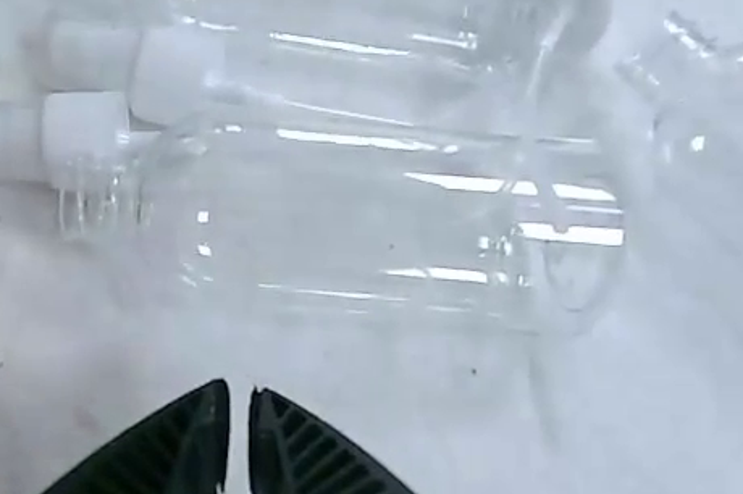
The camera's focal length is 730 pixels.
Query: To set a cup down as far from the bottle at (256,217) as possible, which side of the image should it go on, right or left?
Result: right
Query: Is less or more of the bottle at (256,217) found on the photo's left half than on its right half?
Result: more
